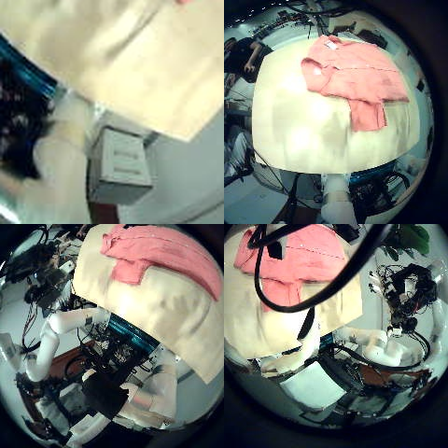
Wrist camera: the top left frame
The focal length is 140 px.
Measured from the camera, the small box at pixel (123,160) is 117.7 cm away.
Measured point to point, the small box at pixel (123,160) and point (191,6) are 116.3 cm apart.
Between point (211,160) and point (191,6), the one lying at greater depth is point (211,160).
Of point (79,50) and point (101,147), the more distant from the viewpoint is point (101,147).
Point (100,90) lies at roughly 32.0 cm from the camera.
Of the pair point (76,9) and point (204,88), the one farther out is point (204,88).
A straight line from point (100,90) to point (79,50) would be 9.7 cm long.
